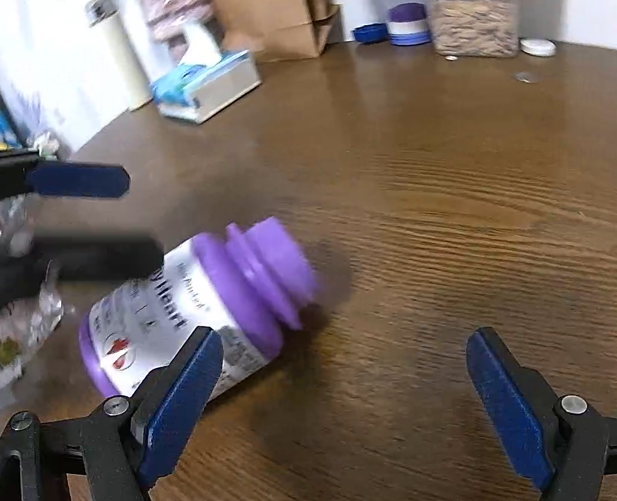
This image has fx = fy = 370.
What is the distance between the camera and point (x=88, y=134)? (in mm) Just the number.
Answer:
1300
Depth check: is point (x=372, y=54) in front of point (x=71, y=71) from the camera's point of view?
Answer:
Yep.
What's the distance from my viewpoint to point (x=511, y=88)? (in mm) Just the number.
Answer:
266
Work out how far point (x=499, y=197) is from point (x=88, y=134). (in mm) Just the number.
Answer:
1590
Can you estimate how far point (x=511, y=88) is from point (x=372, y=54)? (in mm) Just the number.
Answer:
203
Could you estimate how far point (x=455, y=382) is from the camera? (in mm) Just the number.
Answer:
132
